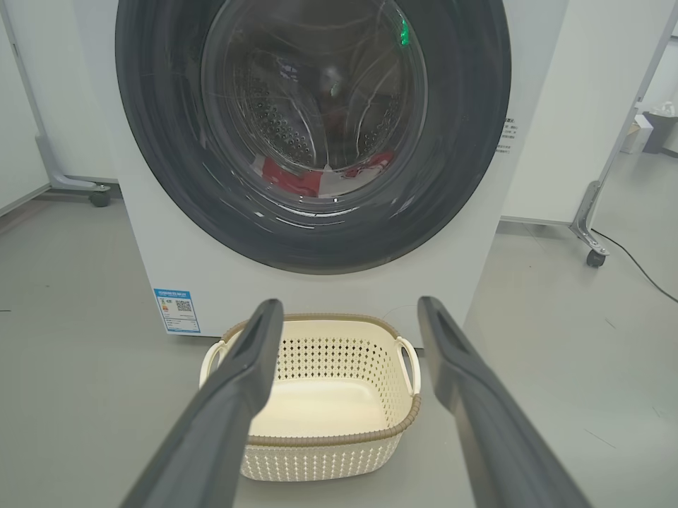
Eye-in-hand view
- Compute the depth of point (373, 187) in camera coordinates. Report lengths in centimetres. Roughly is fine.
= 50
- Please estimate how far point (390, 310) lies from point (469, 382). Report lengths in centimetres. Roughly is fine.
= 54
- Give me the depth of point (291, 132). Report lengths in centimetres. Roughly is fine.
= 53
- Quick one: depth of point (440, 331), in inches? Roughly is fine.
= 3
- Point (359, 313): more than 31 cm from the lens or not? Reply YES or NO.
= YES
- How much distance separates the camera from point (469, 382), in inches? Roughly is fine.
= 3
